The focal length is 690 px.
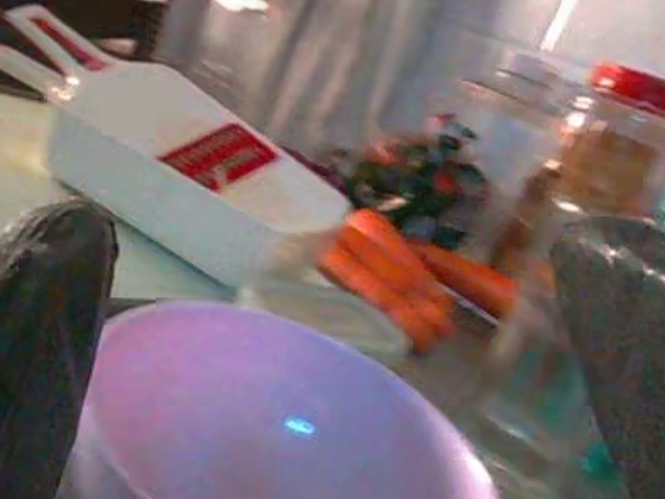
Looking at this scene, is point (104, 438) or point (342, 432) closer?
point (104, 438)

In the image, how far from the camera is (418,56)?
3.096 ft

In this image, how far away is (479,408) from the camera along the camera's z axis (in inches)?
14.78

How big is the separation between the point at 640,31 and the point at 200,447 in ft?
2.337

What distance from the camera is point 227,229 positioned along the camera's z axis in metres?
0.397

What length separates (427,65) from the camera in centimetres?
93.9

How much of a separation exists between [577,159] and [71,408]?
2.064 feet

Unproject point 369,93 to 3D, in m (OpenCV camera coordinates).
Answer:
(0.051, -0.220, 0.966)

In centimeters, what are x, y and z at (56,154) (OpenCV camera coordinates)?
(-18.4, -6.3, 44.1)

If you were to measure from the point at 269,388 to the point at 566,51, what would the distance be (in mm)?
687

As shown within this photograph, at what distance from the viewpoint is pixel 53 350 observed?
0.074m

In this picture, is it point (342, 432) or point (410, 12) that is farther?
point (410, 12)

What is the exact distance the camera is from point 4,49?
524mm

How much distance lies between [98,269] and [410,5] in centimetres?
91.7

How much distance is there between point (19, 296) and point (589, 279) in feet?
0.226

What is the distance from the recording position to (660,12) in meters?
0.753

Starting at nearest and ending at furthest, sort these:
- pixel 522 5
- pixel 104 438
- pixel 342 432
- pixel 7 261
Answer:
pixel 7 261, pixel 104 438, pixel 342 432, pixel 522 5

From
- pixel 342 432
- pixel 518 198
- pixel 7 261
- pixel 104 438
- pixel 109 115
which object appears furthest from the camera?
pixel 518 198

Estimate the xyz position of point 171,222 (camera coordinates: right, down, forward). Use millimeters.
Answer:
(-98, -17, 410)

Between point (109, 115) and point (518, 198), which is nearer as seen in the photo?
point (109, 115)

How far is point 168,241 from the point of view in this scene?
1.351 ft

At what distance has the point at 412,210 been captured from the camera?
2.300ft

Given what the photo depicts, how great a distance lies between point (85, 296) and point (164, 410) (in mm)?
159
